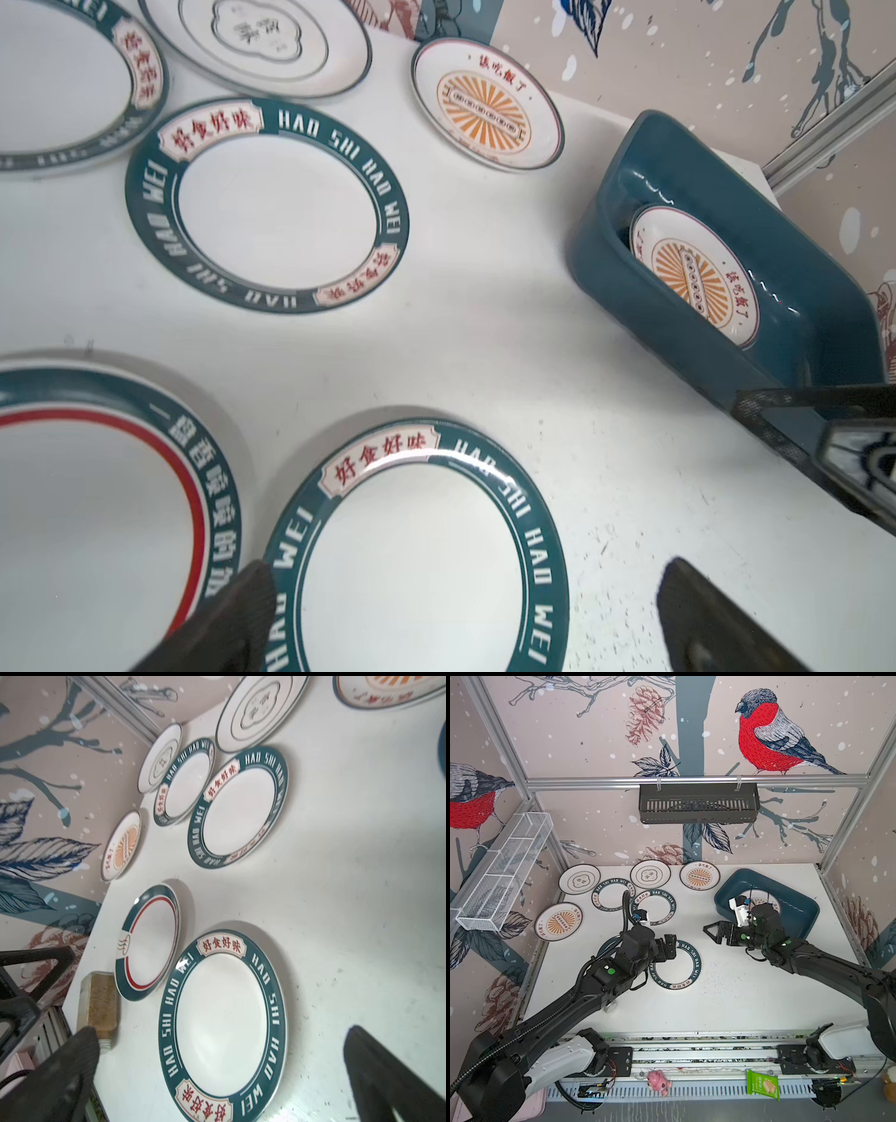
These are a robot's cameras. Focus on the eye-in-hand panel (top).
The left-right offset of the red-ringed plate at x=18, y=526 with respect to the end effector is 0.204m left.
